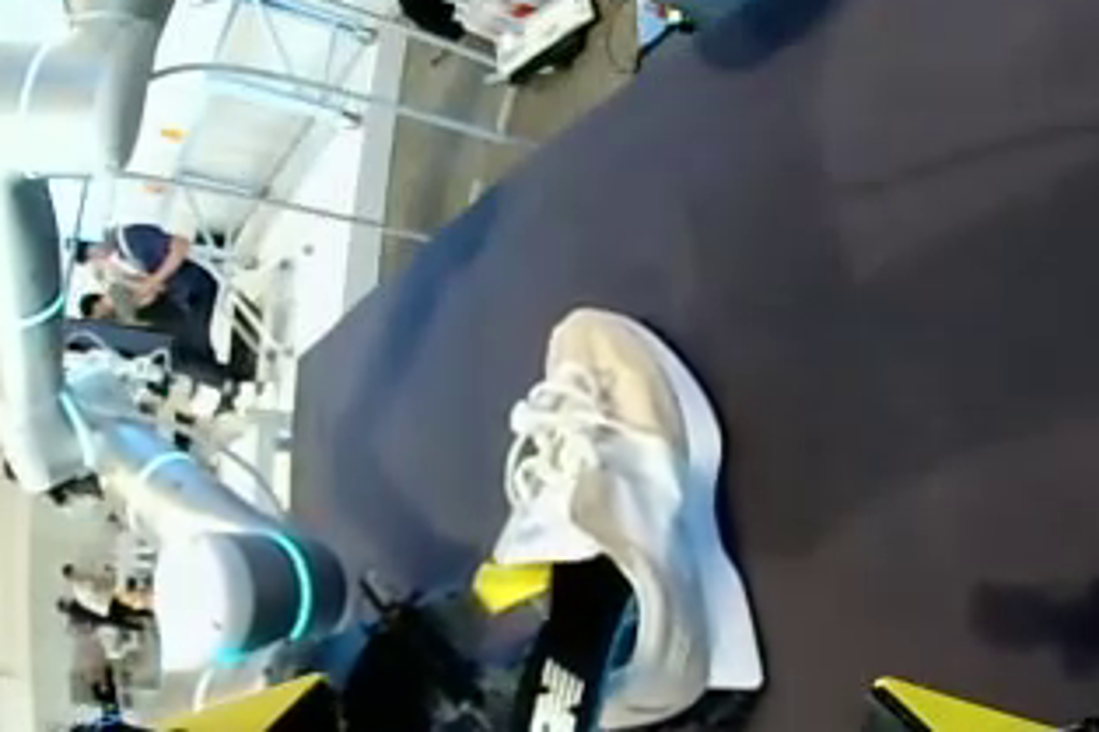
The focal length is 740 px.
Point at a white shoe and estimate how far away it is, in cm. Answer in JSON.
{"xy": [614, 457], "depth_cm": 42.7}
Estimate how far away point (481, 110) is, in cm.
256.3
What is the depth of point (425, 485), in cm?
78.8
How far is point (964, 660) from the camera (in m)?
0.32
